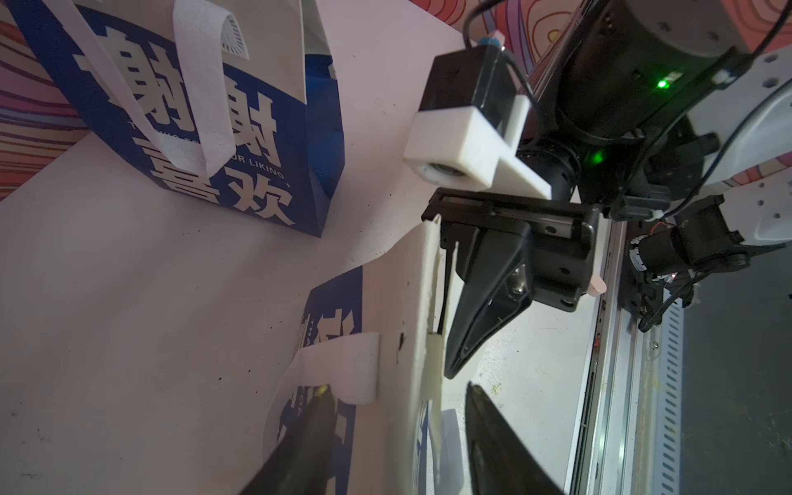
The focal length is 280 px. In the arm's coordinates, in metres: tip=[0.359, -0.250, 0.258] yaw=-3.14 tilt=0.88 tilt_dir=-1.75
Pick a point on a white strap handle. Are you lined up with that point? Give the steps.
White strap handle: at (199, 17)
Going straight down, the gripper lands at: (397, 399)
Offset right in the picture ≈ -0.107 m
Offset up in the picture ≈ 0.169 m
Picture right, in the arm's axes = (cos(yaw), sin(yaw)) = (cos(-3.14), sin(-3.14)) = (-1.000, -0.002)
Picture up, in the arm's axes = (-sin(yaw), cos(yaw)) = (0.002, -1.000)
Move = offset right × picture right + offset up × picture up = -0.107 × (-1.000, -0.002) + 0.169 × (0.002, -1.000) = (0.107, -0.169) m
Goal = tip + move = (0.359, -0.250) + (0.107, -0.169) = (0.466, -0.419) m
Length of the move = √(0.107² + (-0.169)²) = 0.200 m
Lined up (within 0.02 m)? 0.200 ≥ 0.02, so no
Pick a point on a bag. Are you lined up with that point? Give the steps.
Bag: at (248, 150)
Going straight down, the gripper lands at: (397, 399)
Offset right in the picture ≈ -0.108 m
Offset up in the picture ≈ 0.171 m
Picture right, in the arm's axes = (cos(yaw), sin(yaw)) = (cos(-3.14), sin(-3.14)) = (-1.000, -0.002)
Picture up, in the arm's axes = (-sin(yaw), cos(yaw)) = (0.002, -1.000)
Move = offset right × picture right + offset up × picture up = -0.108 × (-1.000, -0.002) + 0.171 × (0.002, -1.000) = (0.108, -0.171) m
Goal = tip + move = (0.359, -0.250) + (0.108, -0.171) = (0.467, -0.421) m
Length of the move = √(0.108² + (-0.171)²) = 0.202 m
Lined up (within 0.02 m)? 0.202 ≥ 0.02, so no
